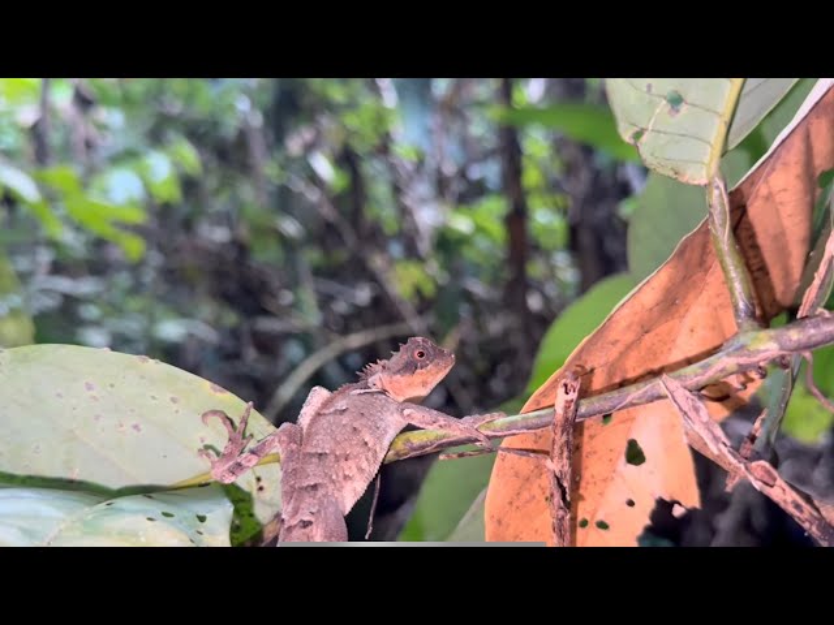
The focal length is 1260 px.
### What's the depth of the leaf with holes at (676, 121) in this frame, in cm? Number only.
31.5

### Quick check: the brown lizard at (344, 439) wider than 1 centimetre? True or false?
true

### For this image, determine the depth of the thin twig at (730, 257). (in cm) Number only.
30.1

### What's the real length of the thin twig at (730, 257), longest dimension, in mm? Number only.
37

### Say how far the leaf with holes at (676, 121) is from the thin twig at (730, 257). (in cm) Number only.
3.9

